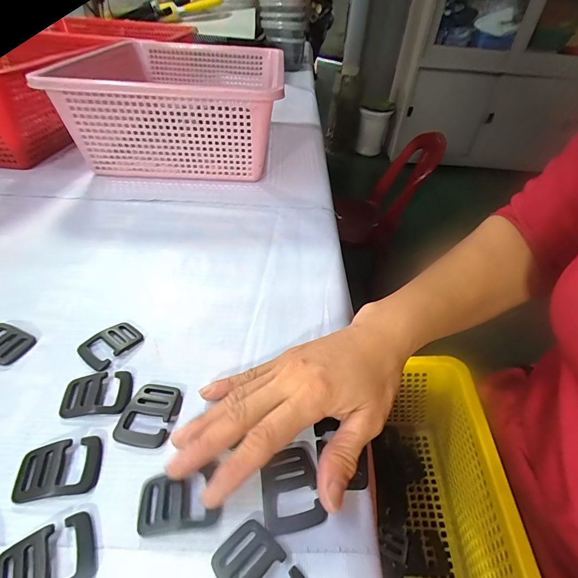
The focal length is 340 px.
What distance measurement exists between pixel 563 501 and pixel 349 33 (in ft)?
9.082

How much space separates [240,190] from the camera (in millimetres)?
488

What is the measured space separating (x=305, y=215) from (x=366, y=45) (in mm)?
2542

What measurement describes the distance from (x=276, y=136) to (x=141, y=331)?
488 millimetres

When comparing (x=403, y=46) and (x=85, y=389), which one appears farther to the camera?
(x=403, y=46)

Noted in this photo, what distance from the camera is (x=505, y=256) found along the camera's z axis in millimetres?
291

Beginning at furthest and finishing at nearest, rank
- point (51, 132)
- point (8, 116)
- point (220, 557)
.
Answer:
point (51, 132) > point (8, 116) > point (220, 557)

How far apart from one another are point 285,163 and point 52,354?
0.455 m

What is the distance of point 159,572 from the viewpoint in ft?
0.559

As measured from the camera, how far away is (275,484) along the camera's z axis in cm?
19.8

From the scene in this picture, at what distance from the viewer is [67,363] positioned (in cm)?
25.5

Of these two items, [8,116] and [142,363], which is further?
[8,116]

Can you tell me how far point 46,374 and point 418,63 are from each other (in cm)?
262.7

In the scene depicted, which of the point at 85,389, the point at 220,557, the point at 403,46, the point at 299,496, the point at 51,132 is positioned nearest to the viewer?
the point at 220,557

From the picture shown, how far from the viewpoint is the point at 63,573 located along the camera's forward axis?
6.64 inches

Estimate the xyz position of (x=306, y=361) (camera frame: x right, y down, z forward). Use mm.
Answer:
(11, 46, 219)

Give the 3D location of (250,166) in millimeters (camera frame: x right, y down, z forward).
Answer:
(-54, -175, 489)

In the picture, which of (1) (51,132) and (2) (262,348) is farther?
(1) (51,132)

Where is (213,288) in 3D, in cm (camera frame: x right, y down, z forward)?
(-7.1, 0.0, 32.6)

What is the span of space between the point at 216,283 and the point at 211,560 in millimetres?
216

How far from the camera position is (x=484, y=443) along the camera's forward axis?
29.1cm

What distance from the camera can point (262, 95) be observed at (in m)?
0.404

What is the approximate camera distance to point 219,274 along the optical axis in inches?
13.54
